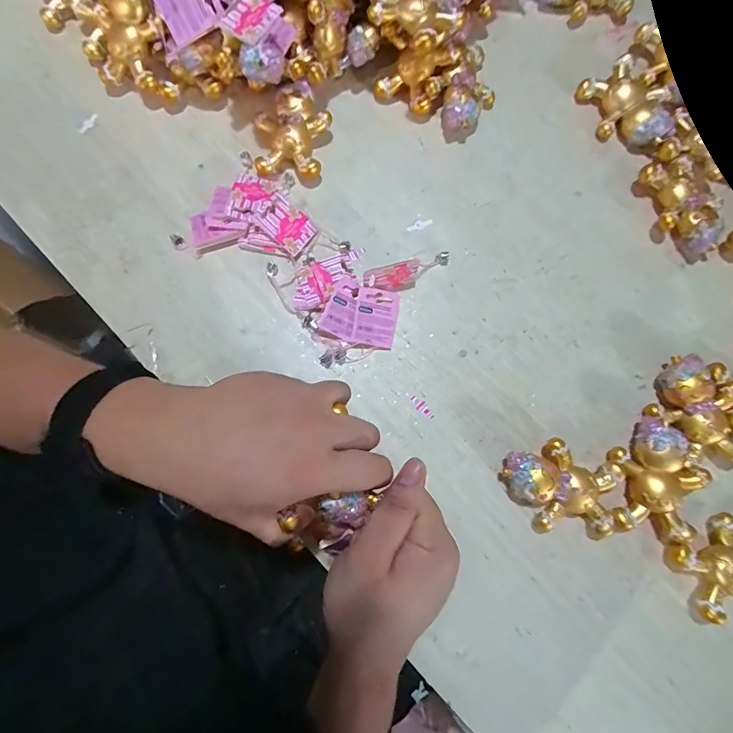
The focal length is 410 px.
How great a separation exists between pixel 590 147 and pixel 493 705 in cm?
60.4

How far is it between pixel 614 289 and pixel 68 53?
2.356 feet

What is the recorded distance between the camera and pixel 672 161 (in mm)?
465

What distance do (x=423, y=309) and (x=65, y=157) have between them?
46.1cm

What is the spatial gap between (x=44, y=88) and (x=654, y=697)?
0.948m

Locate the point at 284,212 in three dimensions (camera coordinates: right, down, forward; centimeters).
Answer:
(-9.0, -16.9, 45.1)

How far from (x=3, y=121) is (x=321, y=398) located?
574mm

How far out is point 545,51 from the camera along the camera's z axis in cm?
51.3

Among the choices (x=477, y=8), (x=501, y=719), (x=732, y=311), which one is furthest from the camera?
(x=477, y=8)

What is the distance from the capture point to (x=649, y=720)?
38.4 centimetres

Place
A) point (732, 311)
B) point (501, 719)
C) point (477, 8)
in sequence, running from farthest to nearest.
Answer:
point (477, 8) → point (732, 311) → point (501, 719)

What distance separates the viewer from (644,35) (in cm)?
48.3

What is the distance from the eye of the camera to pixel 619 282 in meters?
0.455

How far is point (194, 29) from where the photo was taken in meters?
0.427

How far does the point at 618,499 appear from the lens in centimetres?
41.6

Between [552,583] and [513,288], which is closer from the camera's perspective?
[552,583]

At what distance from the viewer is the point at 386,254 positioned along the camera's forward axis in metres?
0.463

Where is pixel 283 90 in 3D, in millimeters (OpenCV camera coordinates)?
(-93, -308, 460)

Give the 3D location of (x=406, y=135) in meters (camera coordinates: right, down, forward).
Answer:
(0.048, -0.275, 0.491)

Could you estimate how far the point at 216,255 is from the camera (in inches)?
18.30

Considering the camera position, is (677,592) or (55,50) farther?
(55,50)

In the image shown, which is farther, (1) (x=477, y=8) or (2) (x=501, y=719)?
(1) (x=477, y=8)

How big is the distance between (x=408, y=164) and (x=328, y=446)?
0.380 m
